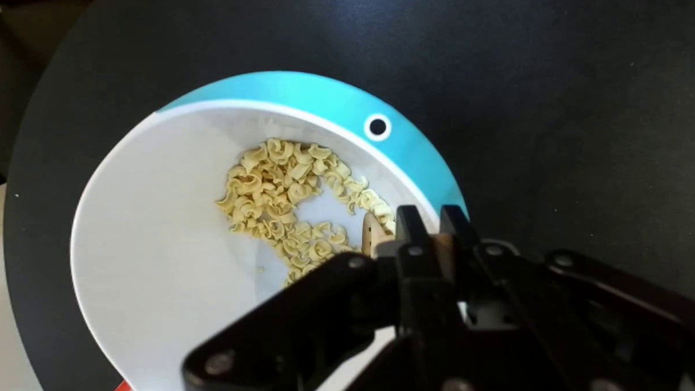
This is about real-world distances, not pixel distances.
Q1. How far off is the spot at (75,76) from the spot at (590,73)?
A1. ~49.5 cm.

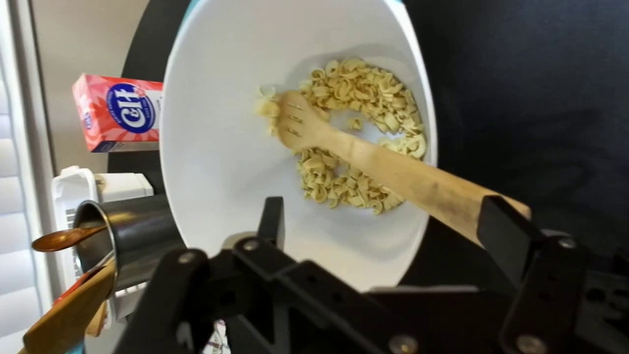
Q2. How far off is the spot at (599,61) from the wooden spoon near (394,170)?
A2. ~20.8 cm.

